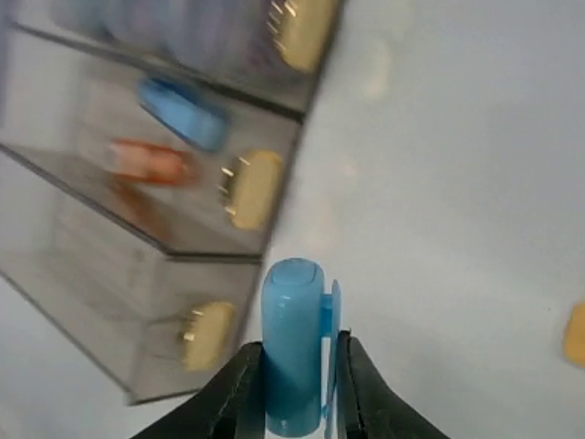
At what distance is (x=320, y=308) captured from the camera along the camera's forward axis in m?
0.144

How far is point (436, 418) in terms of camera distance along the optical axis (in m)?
0.251

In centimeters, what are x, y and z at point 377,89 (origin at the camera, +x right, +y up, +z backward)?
(4.1, 6.1, -29.0)

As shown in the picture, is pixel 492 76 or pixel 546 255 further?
pixel 492 76

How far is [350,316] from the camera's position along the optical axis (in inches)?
11.32

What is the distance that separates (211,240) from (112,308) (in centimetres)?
15.7

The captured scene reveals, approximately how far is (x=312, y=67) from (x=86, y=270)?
9.58 inches

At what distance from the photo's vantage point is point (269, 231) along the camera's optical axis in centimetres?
32.7

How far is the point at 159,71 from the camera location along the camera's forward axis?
329mm

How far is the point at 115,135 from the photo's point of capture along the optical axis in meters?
0.431

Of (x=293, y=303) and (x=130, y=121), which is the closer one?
(x=293, y=303)

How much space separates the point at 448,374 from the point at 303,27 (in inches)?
6.73

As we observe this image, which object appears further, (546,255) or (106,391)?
(106,391)

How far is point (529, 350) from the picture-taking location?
0.750 feet

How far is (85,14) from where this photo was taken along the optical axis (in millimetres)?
375

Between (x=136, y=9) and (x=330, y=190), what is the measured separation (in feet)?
0.491

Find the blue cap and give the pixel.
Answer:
[293, 355]

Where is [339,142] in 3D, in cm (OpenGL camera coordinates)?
(2.4, 3.8, -30.2)
